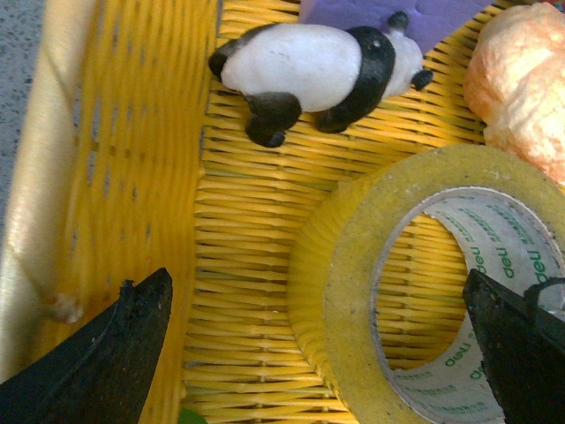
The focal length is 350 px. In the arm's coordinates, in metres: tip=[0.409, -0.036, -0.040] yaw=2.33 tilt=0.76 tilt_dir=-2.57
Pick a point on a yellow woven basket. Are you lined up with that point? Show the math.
Yellow woven basket: at (139, 177)
Where the gripper would land if it went straight down: (301, 283)
Offset right in the image ≈ -0.055 m
Offset up in the image ≈ 0.031 m
Image right, in the arm's axes = (cos(yaw), sin(yaw)) = (cos(2.33), sin(2.33)) = (-0.688, 0.725)
Image up, in the arm's axes = (-sin(yaw), cos(yaw)) = (-0.725, -0.688)
Move = offset right · image right + offset up · image up = -0.055 · (-0.688, 0.725) + 0.031 · (-0.725, -0.688) = (0.015, -0.061) m
Goal = tip + move = (0.409, -0.036) + (0.015, -0.061) = (0.424, -0.097) m
Length of the move = √(0.015² + (-0.061)²) = 0.063 m
Lined up (within 0.02 m)? 0.063 ≥ 0.02, so no
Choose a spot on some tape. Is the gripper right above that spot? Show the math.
Tape: at (497, 205)
Where the gripper would land if it went straight down: (301, 283)
Offset right in the image ≈ 0.073 m
Offset up in the image ≈ 0.030 m
Image right, in the arm's axes = (cos(yaw), sin(yaw)) = (cos(2.33), sin(2.33)) = (-0.688, 0.725)
Image up, in the arm's axes = (-sin(yaw), cos(yaw)) = (-0.725, -0.688)
Move = offset right · image right + offset up · image up = 0.073 · (-0.688, 0.725) + 0.030 · (-0.725, -0.688) = (-0.072, 0.032) m
Goal = tip + move = (0.409, -0.036) + (-0.072, 0.032) = (0.337, -0.004) m
Length of the move = √((-0.072)² + 0.032²) = 0.079 m
Lined up (within 0.02 m)? 0.079 ≥ 0.02, so no
